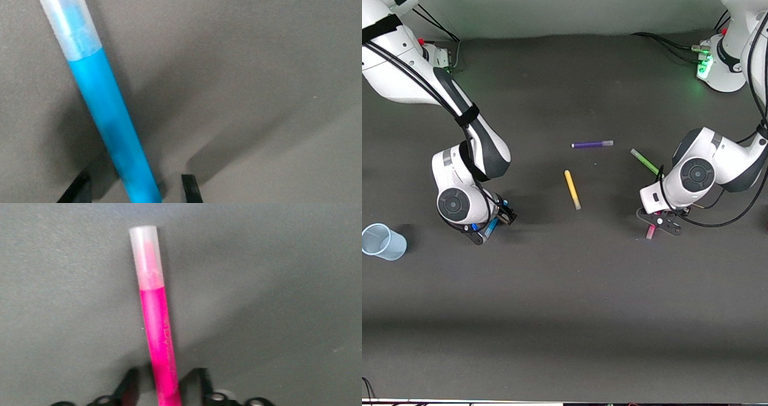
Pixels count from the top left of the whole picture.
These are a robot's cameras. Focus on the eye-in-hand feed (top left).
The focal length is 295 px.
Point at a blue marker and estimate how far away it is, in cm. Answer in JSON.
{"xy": [99, 88], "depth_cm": 12.0}
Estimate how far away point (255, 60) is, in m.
0.138
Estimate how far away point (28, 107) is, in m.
0.129
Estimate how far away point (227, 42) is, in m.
0.132
